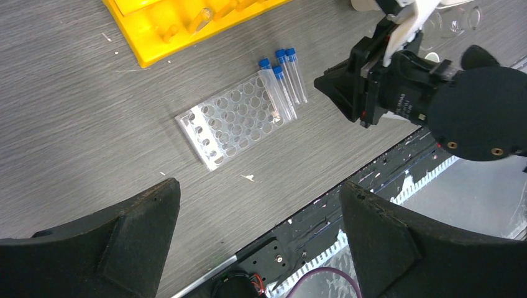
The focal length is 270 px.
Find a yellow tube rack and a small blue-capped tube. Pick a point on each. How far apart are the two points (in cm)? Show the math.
Yellow tube rack: pixel (163, 25), depth ≈ 29.4 cm
Small blue-capped tube: pixel (291, 65), depth ≈ 38.3 cm
Gap across the image ≈ 15.1 cm
Depth gap = 38.3 − 29.4 = 8.9 cm
Distance = √(gap across the image² + depth gap²) = √(15.1² + 8.9²) = 17.5 cm
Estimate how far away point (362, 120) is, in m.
0.300
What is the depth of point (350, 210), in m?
0.129
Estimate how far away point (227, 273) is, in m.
0.409
